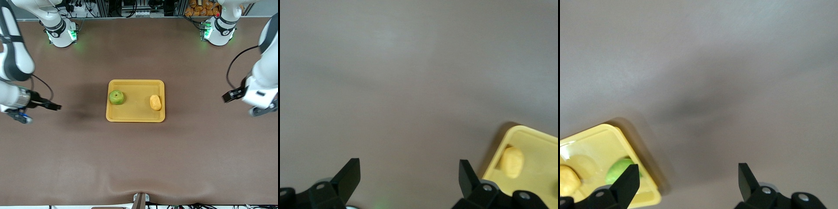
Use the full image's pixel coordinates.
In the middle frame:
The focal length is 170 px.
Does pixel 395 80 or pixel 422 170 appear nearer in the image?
pixel 395 80

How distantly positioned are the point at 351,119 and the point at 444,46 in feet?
1.229

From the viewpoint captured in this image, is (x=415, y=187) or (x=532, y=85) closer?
(x=532, y=85)

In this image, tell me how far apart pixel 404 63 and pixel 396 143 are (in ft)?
0.858

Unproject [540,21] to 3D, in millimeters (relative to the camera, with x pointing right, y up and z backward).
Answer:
(300, 211, -418)

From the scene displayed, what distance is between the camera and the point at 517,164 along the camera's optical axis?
477mm

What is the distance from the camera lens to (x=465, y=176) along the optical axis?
12.6cm

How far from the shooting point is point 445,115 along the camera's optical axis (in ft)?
1.679

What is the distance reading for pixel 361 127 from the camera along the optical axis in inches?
22.12

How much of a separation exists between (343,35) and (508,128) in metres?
0.563

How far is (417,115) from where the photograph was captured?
1.722ft

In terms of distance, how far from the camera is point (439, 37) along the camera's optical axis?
461mm

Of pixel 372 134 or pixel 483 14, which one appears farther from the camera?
pixel 372 134

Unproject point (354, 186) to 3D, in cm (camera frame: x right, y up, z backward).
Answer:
(-5.4, -6.5, -13.7)

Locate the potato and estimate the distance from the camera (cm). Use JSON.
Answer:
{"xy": [510, 162], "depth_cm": 48.1}

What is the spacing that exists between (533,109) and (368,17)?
53.2 centimetres

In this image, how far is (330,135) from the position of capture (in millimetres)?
588

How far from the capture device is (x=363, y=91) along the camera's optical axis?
53.0 centimetres
